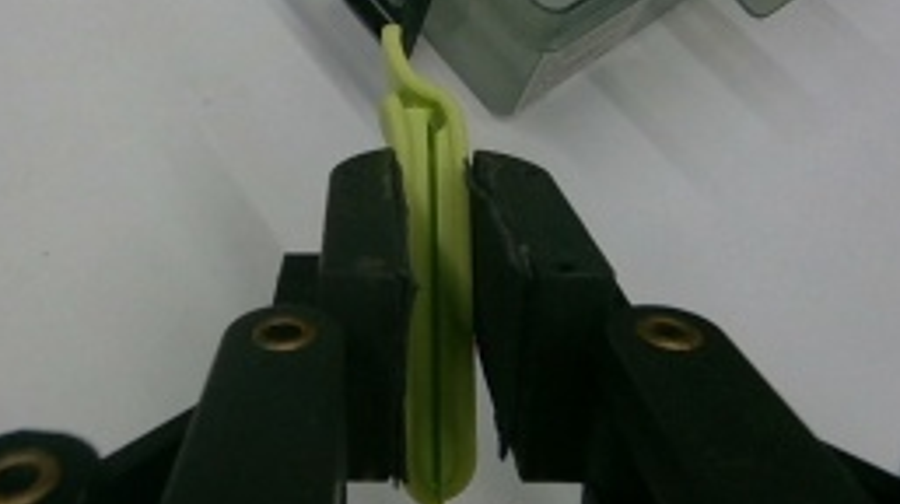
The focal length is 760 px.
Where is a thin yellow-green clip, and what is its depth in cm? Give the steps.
Pixel: (432, 278)
Endpoints: (422, 79), (450, 499)
Span in the image = sqrt((450 - 422)^2 + (499 - 79)^2) = 421 px
Actual span: about 4.7 cm
Distance from the camera = focal length * actual span / span in the image = 760 * 4.7 / 421 = 8.5 cm
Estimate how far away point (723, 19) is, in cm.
19.2
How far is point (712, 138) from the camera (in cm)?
17.6
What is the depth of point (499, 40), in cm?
15.2
